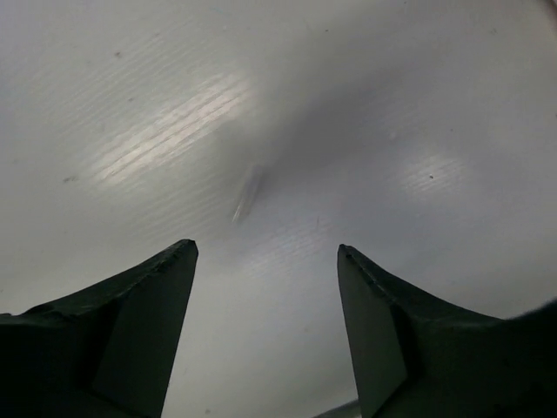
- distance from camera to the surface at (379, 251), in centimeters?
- That's 21.6 centimeters.
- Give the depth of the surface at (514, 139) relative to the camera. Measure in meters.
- Roughly 0.194 meters.
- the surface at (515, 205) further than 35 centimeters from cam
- no
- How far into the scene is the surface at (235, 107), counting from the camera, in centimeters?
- The depth is 18.6 centimeters.
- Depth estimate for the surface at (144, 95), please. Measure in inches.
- I'd estimate 7.2 inches.
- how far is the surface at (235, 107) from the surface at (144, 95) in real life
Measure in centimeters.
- It's about 4.9 centimeters.
